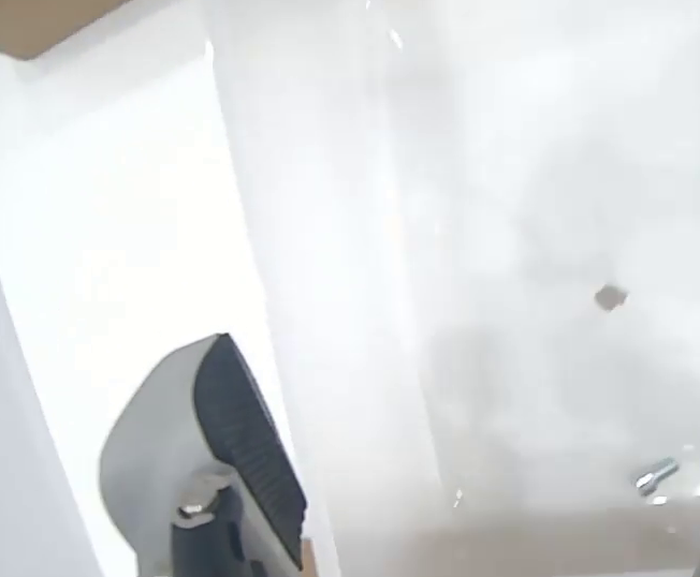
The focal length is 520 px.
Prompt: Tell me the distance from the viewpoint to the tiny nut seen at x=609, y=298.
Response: 21.5 cm.

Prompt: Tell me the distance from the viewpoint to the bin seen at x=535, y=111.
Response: 22.7 cm.

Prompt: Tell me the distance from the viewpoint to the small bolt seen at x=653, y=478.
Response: 20.6 cm.

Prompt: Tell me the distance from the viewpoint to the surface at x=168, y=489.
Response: 9.5 cm.

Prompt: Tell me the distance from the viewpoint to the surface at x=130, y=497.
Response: 9.7 cm.

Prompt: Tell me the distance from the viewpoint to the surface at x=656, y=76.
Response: 20.6 cm.

